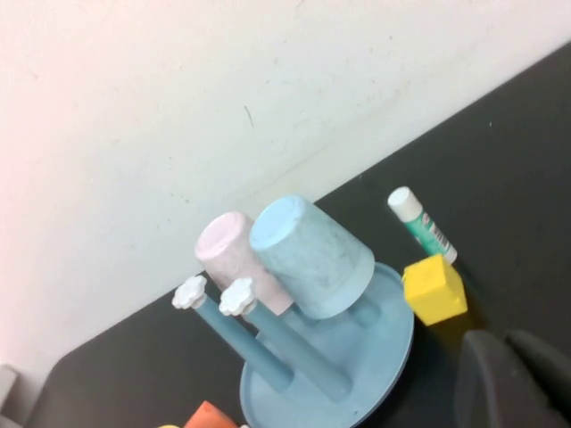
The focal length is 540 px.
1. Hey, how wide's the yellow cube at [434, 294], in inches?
1.6 in
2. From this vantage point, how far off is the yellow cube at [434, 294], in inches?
14.2 in
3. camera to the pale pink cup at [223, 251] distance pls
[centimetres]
38.1 cm
